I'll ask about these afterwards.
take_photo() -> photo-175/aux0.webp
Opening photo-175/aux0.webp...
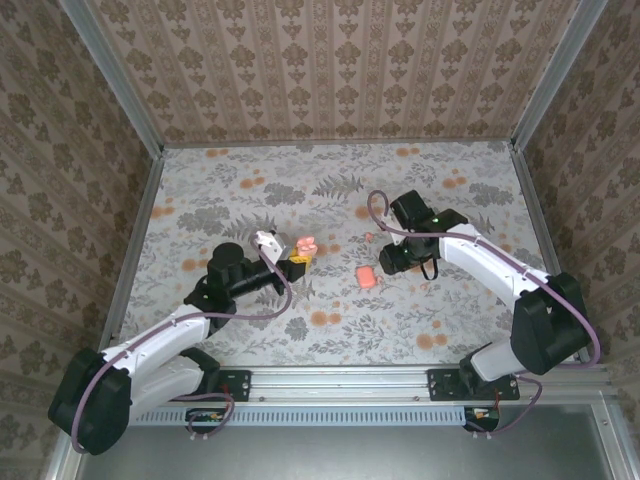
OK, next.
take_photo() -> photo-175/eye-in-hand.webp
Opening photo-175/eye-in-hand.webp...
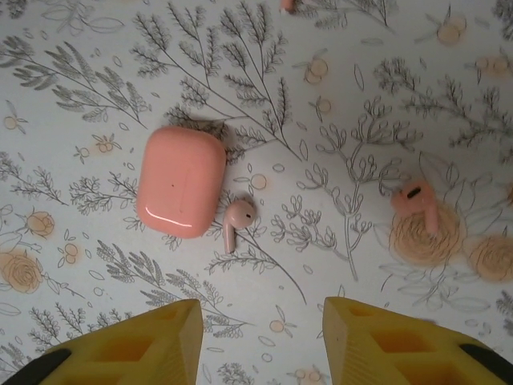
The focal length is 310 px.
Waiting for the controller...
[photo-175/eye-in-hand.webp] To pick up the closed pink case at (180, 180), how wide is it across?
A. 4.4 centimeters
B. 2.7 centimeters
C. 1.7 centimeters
A. 4.4 centimeters
